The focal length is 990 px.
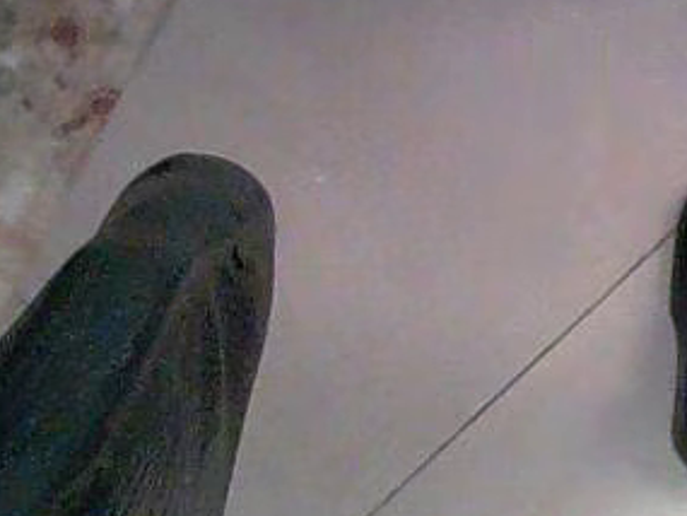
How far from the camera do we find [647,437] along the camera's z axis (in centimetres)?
62.9

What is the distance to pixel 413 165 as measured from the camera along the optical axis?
652 millimetres

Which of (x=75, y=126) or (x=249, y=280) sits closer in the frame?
(x=249, y=280)

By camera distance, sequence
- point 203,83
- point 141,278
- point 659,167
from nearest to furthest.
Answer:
point 141,278, point 659,167, point 203,83

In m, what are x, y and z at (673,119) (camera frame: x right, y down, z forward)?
(0.211, -0.088, 0.607)

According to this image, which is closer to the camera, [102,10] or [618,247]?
[618,247]

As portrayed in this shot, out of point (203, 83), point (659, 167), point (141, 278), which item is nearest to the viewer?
point (141, 278)

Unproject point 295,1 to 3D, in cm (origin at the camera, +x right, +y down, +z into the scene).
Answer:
(-3.2, -17.4, 66.6)

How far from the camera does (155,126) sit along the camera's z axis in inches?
27.50

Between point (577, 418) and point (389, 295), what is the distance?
0.147 meters

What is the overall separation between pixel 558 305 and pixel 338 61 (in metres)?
0.218

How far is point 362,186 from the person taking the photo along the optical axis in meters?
0.663

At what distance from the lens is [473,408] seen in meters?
0.656

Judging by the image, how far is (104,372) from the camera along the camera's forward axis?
68 millimetres

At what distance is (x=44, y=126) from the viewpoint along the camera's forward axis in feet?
2.343

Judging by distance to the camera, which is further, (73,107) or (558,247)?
(73,107)

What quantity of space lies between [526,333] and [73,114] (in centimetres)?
34.6

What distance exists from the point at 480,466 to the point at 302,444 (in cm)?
12.1

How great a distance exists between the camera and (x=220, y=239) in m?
0.086

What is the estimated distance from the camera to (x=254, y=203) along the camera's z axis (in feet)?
0.328

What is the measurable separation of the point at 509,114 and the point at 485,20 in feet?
0.210

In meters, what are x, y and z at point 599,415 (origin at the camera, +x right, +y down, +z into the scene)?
(0.166, 0.103, 0.636)

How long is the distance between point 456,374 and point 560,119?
181 mm
